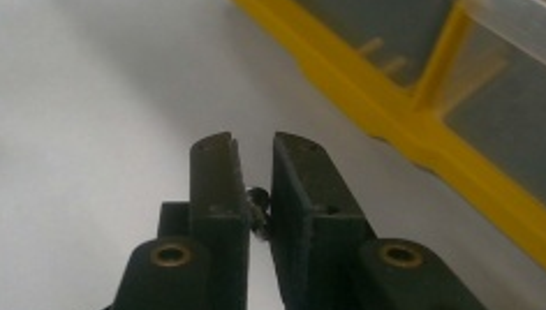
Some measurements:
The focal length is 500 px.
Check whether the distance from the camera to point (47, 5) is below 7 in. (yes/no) No.
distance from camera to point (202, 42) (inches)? 11.2 in.
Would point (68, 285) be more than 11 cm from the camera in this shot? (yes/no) Yes.
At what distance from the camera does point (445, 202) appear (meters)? 0.236 m.
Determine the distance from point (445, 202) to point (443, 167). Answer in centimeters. 2.0 cm.
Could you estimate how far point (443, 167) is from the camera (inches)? 8.9 in.
